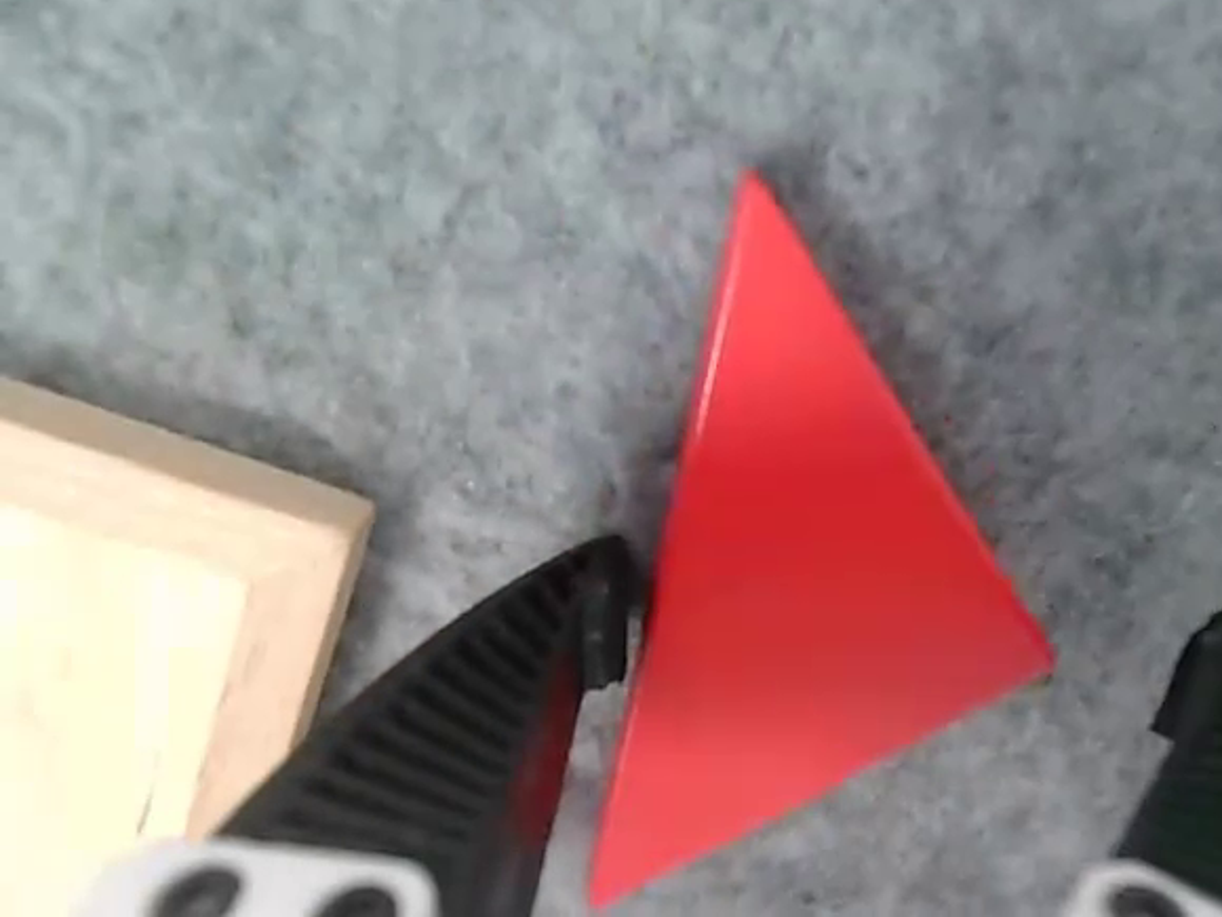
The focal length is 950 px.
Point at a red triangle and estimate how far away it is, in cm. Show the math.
Position in the image: (835, 616)
Opposite edges: (665, 538), (1031, 617)
Span in pixels = sqrt((1031 - 665)^2 + (617 - 538)^2) = 374 px
Actual span ≈ 4.3 cm
Distance from the camera = focal length * actual span / span in pixels = 950 * 4.3 / 374 = 10.9 cm
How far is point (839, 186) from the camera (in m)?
0.105
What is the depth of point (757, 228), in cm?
9.5
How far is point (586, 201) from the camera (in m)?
0.105
